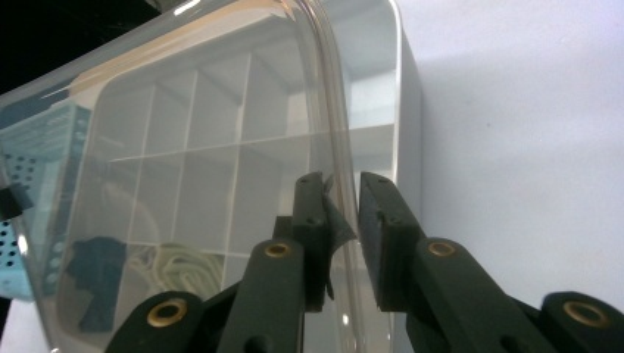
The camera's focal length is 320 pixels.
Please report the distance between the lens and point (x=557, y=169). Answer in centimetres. Somewhere near 18.1 cm.
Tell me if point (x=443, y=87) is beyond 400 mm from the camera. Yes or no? No.
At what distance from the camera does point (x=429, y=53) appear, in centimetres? Close to 22.9 cm.
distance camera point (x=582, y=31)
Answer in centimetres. Close to 18.4 cm.
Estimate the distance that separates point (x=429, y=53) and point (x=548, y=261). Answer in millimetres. approx 153 mm
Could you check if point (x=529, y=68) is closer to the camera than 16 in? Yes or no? Yes.
